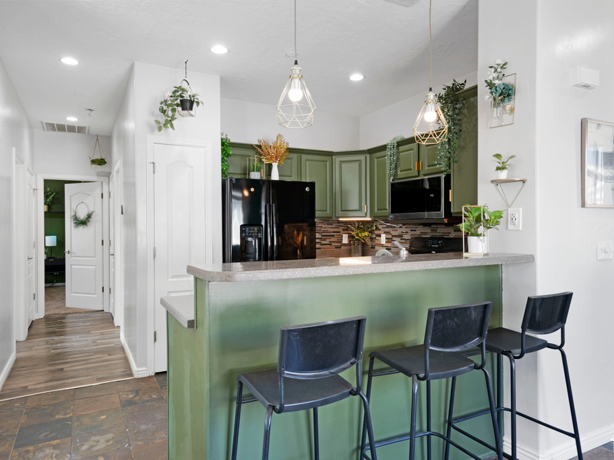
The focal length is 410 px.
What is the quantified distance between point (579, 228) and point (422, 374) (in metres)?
1.44

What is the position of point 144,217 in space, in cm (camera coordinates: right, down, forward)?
(-137, -11, 344)

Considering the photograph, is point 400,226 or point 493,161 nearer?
point 493,161

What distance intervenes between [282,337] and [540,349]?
1.50 m

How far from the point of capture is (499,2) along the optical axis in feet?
7.91

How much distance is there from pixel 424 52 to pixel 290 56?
108cm

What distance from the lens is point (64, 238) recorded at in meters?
9.10

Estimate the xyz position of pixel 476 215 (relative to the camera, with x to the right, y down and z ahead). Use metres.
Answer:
(0.95, -0.08, 2.35)

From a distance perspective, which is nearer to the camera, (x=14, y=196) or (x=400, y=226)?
(x=14, y=196)

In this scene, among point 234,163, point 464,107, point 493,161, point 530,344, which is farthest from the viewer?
point 234,163

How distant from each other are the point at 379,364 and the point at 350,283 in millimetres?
423

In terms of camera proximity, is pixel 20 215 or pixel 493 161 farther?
pixel 20 215

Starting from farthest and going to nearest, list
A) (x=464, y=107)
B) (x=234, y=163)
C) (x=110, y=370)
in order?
1. (x=234, y=163)
2. (x=110, y=370)
3. (x=464, y=107)

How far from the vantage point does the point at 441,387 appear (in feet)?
7.10

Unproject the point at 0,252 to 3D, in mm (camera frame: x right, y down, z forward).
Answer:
(-2409, 180, 3167)

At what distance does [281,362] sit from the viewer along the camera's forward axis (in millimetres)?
1304

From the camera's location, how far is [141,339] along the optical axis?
3478 millimetres

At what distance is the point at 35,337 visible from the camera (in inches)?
183

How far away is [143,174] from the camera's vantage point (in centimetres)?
343

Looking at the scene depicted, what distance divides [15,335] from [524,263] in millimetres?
4495

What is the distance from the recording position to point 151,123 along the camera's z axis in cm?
346

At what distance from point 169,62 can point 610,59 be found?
313 centimetres

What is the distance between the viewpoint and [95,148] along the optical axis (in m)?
5.83
